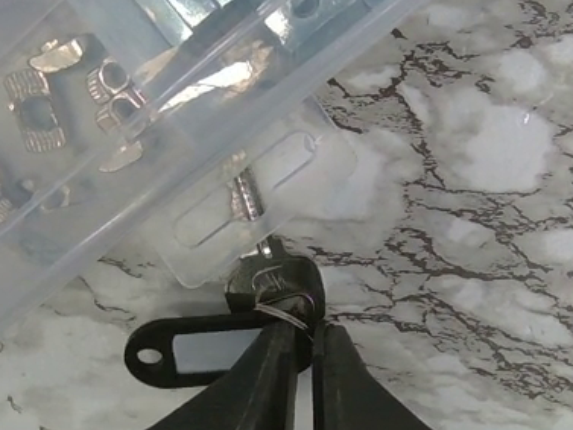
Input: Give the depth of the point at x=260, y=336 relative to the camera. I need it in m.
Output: 0.130
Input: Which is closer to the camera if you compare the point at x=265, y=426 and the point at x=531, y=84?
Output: point at x=265, y=426
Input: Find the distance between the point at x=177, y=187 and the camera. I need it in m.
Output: 0.114
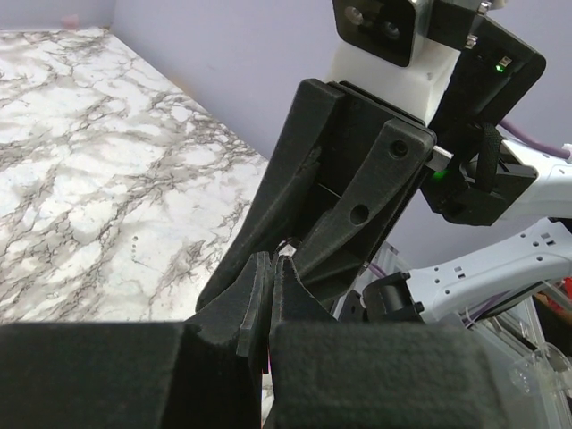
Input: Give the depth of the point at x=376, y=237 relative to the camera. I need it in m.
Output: 0.179
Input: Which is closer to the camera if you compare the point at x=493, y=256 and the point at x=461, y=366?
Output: point at x=461, y=366
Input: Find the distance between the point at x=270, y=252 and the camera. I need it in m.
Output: 0.188
